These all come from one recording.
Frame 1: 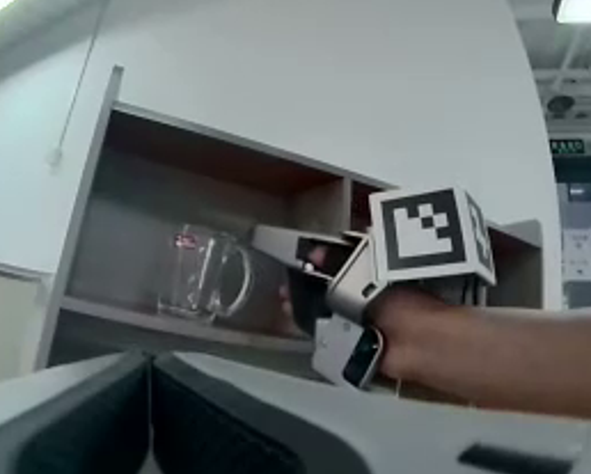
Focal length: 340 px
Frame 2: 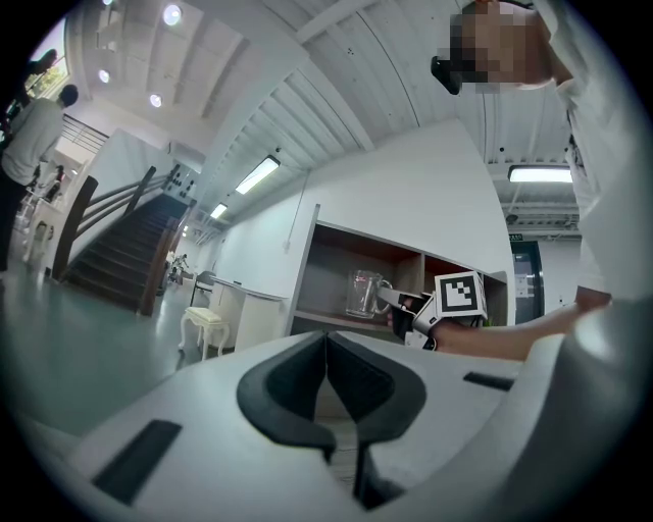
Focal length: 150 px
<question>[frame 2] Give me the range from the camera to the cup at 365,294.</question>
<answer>about 330 mm</answer>
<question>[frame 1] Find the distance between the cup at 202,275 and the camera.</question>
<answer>about 364 mm</answer>
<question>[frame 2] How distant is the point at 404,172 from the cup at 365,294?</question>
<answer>about 1301 mm</answer>
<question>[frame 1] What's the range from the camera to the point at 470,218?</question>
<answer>about 247 mm</answer>
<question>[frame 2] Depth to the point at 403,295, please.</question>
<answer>about 255 mm</answer>
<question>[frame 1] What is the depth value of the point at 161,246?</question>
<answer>about 456 mm</answer>
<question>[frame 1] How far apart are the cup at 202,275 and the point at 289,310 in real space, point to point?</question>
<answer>about 97 mm</answer>
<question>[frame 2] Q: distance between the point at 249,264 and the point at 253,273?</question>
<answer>about 276 mm</answer>
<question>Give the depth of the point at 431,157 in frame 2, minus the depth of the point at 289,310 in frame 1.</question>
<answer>665 mm</answer>
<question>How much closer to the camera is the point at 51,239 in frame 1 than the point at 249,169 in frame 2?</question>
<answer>994 mm</answer>
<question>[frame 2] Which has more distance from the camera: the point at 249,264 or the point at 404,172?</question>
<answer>the point at 249,264</answer>
